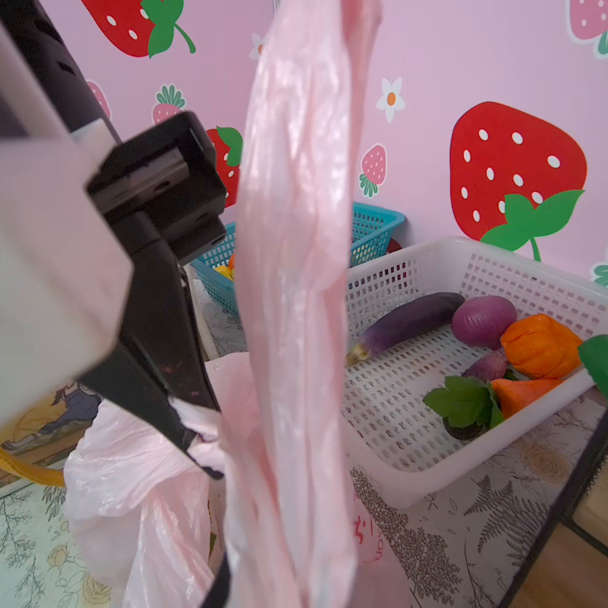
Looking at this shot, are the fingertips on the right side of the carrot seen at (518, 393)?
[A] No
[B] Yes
A
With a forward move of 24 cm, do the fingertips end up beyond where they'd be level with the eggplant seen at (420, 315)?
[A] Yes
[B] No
B
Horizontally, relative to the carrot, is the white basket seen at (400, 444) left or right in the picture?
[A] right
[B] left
B
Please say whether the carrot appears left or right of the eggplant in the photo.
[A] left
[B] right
B
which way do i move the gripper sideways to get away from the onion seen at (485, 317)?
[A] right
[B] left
B
